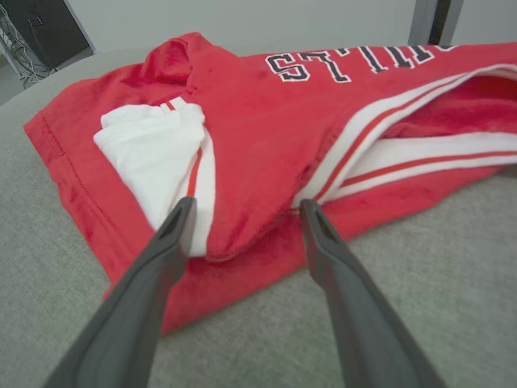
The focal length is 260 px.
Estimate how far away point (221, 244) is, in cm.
10.4
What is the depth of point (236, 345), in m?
0.10
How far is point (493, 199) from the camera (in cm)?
11.6
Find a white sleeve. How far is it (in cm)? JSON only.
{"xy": [149, 145], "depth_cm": 16.6}
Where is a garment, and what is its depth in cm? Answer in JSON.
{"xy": [284, 118], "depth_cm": 16.2}
